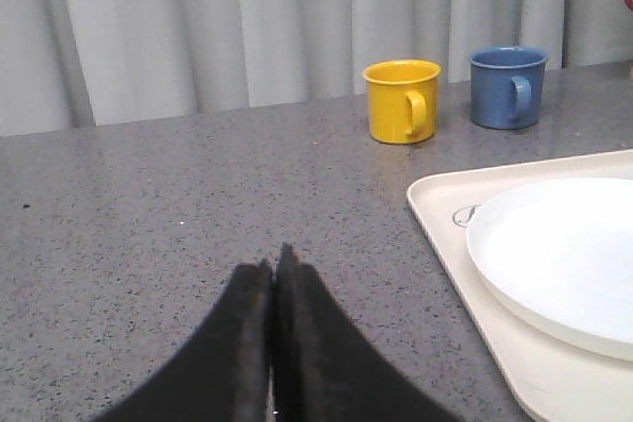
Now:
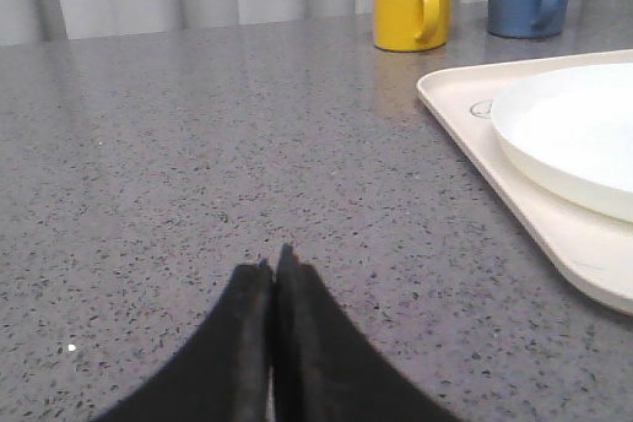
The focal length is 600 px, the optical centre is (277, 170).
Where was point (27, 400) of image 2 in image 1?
out of view
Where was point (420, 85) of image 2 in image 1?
[409, 193]
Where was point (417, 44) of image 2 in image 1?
[408, 138]
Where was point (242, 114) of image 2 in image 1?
[257, 218]
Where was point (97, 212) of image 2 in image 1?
[143, 329]
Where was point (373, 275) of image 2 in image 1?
hidden
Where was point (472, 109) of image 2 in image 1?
[454, 217]
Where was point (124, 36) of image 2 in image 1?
[145, 120]
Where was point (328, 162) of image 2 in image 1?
[332, 275]
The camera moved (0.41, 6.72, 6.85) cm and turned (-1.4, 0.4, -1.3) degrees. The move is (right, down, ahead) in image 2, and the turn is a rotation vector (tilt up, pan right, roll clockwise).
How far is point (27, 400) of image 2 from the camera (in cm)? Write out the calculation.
In image 1: out of view, so can't triangulate
Depth by eye ≈ 20.1 cm
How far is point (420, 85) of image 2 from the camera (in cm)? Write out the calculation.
In image 1: (409, 193)
Lens distortion: small
Corrected for the turn = (409, 193) rotated by (1.4, -0.4, 1.3) degrees = (404, 181)
Disparity in y = 181 - 85 = 96 px
Pixels from centre = 181 - 170 = 11 px
Depth = (focal length × move down - pixels from centre × move ahead) / disparity = (600 × 6.72 - 11 × 6.85) / 96 = (4032 - 75.35) / 96 = 3956.65 / 96 = 41.2 cm
